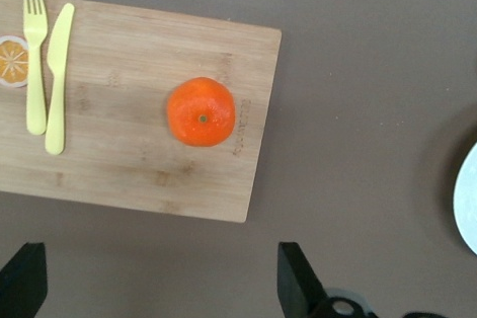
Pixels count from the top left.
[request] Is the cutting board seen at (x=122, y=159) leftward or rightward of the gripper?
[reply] left
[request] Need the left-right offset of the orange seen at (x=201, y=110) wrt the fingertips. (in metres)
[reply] 0.02 m right
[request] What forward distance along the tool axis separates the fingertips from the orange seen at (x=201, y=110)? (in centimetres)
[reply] 23 cm
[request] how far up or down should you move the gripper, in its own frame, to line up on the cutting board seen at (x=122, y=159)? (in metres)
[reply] 0.03 m down
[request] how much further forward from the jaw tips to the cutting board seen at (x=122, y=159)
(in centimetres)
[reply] 30 cm
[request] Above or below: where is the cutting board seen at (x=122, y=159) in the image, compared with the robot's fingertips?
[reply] above
